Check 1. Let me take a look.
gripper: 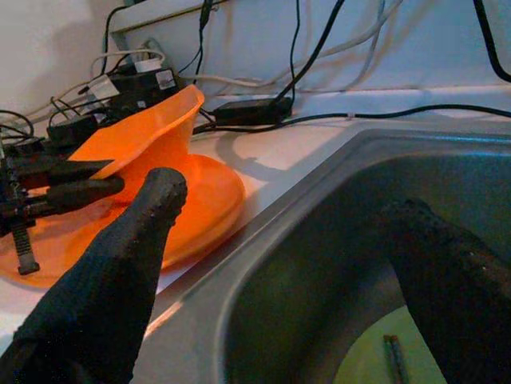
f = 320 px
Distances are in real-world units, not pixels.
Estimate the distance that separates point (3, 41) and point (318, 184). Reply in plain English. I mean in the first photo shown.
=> The estimated distance from point (318, 184) to point (3, 41) is 70.2 centimetres.
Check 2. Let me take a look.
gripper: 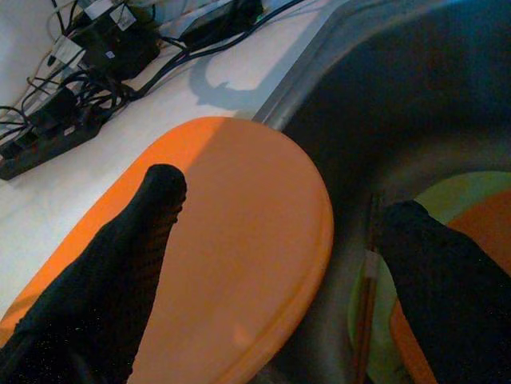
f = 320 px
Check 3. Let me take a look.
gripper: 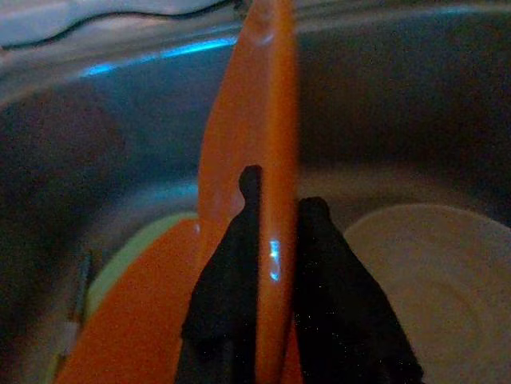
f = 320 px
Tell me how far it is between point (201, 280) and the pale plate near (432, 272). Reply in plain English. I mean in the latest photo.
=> The Euclidean distance from point (201, 280) to the pale plate near (432, 272) measures 24.4 centimetres.
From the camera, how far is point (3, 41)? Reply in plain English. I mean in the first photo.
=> The depth of point (3, 41) is 63.2 centimetres.
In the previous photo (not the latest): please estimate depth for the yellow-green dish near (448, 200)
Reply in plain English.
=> The yellow-green dish near (448, 200) sits 32.1 centimetres from the camera.
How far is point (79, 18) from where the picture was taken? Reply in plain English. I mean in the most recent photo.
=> Looking through the camera, point (79, 18) is about 34.5 centimetres away.
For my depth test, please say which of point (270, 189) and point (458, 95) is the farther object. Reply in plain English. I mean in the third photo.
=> For point (270, 189) versus point (458, 95), the deeper object is point (458, 95).
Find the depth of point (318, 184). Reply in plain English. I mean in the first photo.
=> The depth of point (318, 184) is 32.8 centimetres.
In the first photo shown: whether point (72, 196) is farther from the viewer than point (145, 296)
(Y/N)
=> Y
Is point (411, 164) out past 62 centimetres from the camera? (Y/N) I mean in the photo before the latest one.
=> N
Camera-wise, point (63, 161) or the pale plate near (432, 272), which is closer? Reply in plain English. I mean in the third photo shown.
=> Of the two, point (63, 161) and the pale plate near (432, 272), the one nearest the camera is the pale plate near (432, 272).
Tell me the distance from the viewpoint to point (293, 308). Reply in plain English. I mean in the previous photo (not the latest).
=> Measured from the camera, point (293, 308) is 12.6 centimetres away.
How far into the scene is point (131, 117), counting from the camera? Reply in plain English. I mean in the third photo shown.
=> The camera is separated from point (131, 117) by 31.4 centimetres.
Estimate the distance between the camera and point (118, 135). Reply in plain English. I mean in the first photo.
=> The distance from the camera to point (118, 135) is 39.1 centimetres.
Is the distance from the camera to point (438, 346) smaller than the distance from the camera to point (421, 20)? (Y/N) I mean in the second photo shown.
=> Y
